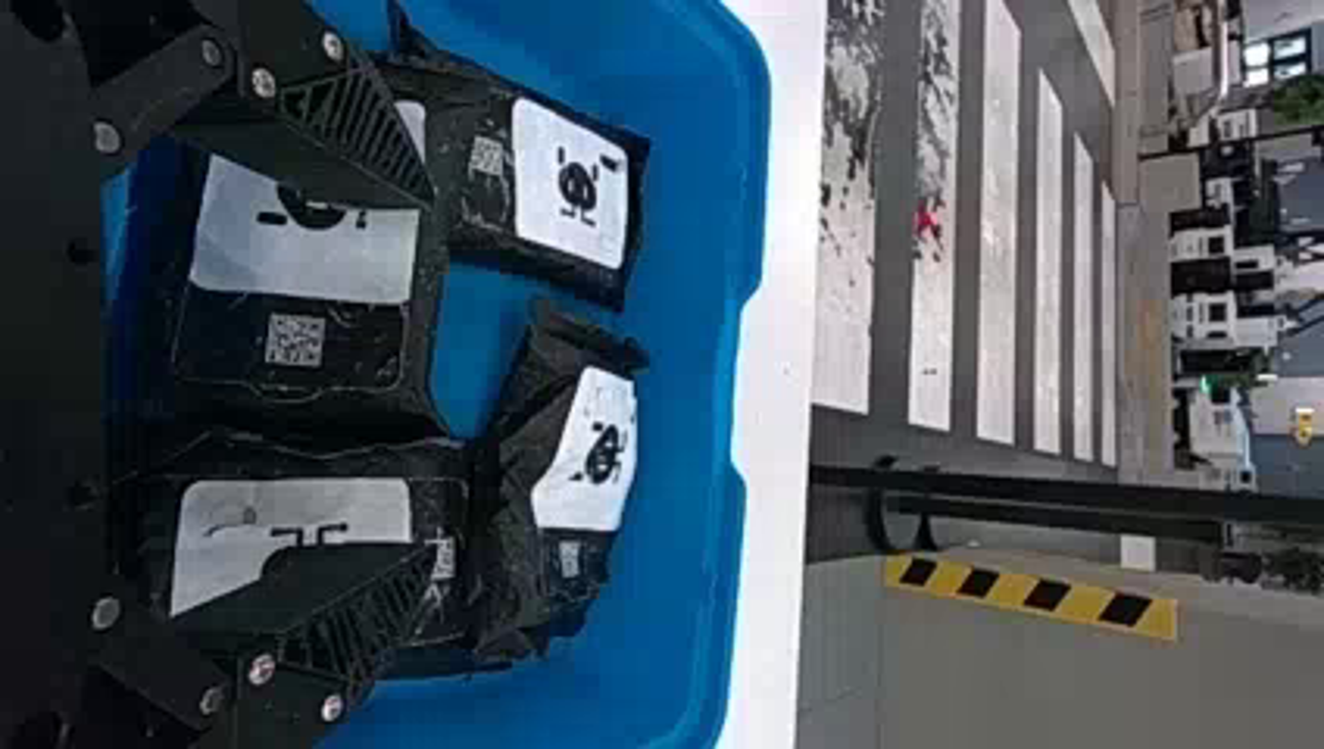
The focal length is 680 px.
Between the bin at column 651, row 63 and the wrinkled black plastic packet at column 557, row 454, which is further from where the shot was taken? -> The bin
